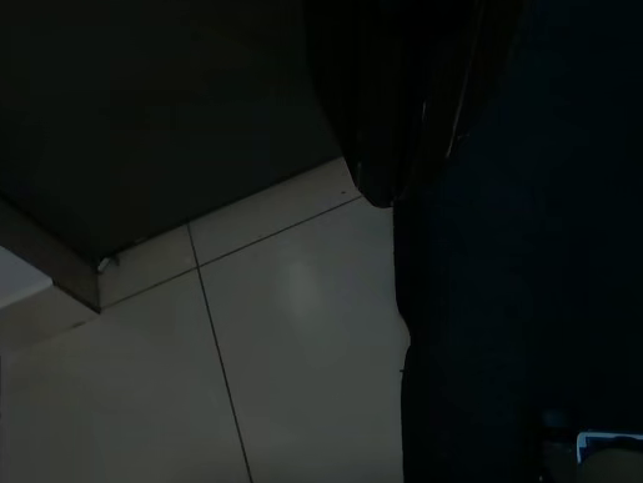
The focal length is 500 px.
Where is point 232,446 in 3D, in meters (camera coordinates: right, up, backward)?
(-0.112, -0.261, -0.633)

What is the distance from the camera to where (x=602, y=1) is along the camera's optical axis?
2.899 ft

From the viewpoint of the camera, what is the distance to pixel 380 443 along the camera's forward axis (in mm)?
582

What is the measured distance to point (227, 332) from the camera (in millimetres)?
722

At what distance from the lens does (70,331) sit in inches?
30.88

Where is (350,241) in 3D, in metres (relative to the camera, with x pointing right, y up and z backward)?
(0.044, 0.000, -0.749)

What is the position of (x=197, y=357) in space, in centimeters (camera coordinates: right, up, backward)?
(-17.5, -16.6, -71.4)

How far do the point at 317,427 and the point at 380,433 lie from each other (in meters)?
0.080

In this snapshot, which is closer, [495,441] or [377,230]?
[495,441]

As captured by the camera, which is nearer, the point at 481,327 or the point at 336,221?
the point at 481,327

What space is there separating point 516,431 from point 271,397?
12.05 inches

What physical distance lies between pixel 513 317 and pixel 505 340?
33mm

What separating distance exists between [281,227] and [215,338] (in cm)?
20.0

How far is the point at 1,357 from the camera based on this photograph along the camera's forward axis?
0.781 metres

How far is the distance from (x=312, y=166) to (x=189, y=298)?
290 millimetres

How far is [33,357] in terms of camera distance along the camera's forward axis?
775mm

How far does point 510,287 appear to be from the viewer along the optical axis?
0.635 metres

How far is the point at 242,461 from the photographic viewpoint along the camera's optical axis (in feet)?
2.034

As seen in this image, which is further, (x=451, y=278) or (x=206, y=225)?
(x=206, y=225)

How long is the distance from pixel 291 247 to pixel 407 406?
301mm

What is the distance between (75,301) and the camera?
74.7cm
